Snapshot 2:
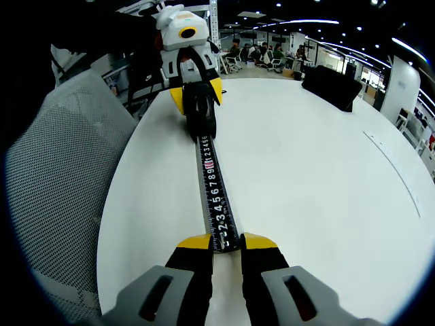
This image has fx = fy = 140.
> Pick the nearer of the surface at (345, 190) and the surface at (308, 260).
The surface at (308, 260).
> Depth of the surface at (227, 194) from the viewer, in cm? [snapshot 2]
Approximately 15.8 centimetres.
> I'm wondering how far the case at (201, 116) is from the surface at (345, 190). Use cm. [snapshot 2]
Approximately 23.5 centimetres.
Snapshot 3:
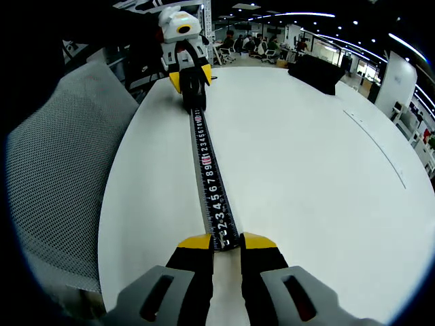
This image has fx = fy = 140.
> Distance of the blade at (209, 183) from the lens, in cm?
Approximately 15.0 centimetres.
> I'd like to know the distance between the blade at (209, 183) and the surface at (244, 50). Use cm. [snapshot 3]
Approximately 526.3 centimetres.
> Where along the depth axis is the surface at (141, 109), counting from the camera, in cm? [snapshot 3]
Approximately 31.0 centimetres.
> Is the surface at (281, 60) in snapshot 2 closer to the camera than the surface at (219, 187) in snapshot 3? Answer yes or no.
No.
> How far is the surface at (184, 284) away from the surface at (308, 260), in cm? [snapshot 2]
Approximately 11.9 centimetres.
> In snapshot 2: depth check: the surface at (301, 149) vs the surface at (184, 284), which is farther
The surface at (301, 149).
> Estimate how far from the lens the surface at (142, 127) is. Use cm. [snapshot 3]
Approximately 25.1 centimetres.
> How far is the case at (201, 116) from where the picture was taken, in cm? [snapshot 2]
Approximately 19.8 centimetres.
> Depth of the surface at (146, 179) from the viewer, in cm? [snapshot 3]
Approximately 17.2 centimetres.
